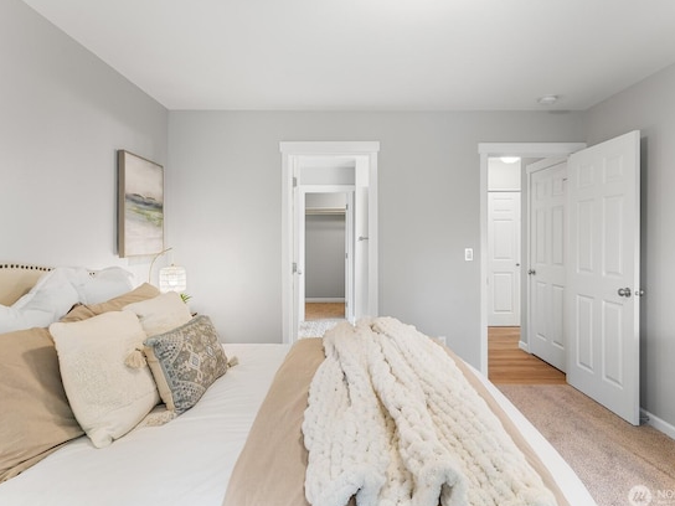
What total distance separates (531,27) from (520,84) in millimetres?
856

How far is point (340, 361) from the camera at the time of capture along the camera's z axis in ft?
5.51

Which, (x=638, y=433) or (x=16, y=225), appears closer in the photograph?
(x=16, y=225)

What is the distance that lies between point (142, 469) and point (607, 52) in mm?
3147

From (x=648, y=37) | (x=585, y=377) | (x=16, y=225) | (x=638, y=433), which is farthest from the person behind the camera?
(x=585, y=377)

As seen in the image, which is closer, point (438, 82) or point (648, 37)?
point (648, 37)

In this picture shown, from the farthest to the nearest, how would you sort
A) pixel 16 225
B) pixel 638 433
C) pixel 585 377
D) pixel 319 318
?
pixel 319 318 > pixel 585 377 > pixel 638 433 > pixel 16 225

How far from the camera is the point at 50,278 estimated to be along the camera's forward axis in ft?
5.94

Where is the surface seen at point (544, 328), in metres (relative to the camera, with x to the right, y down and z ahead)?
(2.20, 0.80, 4.25)

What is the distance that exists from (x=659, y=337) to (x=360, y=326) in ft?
7.06

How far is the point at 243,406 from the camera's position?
1.54 meters

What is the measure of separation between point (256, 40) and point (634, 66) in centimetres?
246

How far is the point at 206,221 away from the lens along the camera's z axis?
3.61 metres

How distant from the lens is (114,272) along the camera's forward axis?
2198mm

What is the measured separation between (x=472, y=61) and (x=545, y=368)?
3066 mm

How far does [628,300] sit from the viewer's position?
110 inches

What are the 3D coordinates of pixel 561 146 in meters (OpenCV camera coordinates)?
(2.00, -0.95, 3.55)

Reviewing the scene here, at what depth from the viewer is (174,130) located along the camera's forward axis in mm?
3584

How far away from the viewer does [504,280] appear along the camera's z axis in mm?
6074

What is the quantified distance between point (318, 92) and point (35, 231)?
207 cm

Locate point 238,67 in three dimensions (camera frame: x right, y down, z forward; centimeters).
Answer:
(-65, -123, 267)

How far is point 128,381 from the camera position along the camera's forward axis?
4.68ft

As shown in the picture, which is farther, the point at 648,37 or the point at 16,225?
the point at 648,37
